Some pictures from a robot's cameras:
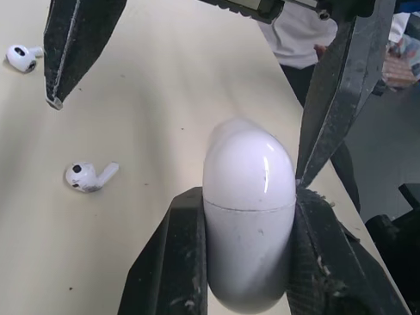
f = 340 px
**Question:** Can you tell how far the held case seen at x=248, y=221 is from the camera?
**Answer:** 2.7 inches

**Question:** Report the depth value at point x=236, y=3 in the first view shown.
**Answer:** 5.1 inches

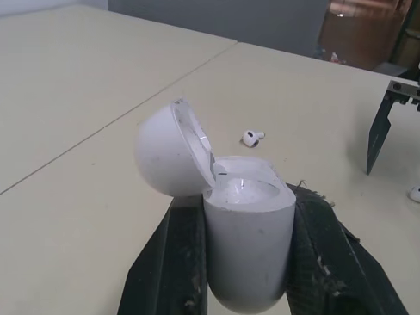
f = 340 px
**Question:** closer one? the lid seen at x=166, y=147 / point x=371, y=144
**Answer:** the lid seen at x=166, y=147

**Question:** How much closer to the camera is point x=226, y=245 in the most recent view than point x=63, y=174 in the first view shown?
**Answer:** 4.5 inches

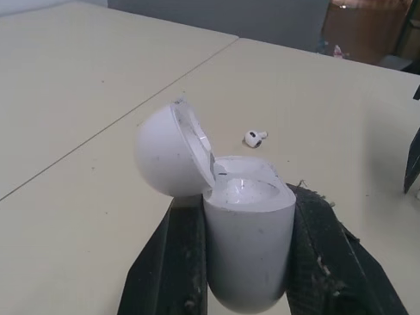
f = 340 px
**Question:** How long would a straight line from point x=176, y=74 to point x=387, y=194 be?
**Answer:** 12.3 inches

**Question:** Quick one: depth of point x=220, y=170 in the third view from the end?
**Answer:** 2.9 inches

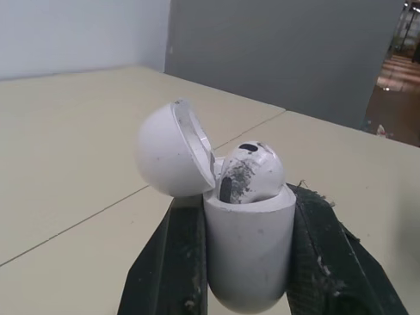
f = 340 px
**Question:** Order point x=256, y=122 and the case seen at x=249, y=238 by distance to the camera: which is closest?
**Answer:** the case seen at x=249, y=238

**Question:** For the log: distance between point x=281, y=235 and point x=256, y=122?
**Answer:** 21.4 inches

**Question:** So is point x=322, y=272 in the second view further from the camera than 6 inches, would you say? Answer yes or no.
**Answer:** no

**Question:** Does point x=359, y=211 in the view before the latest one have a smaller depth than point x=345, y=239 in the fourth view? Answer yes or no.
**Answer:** no

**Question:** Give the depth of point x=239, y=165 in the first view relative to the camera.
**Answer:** 2.8 inches

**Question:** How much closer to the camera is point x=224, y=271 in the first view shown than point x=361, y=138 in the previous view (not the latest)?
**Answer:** 11.6 inches

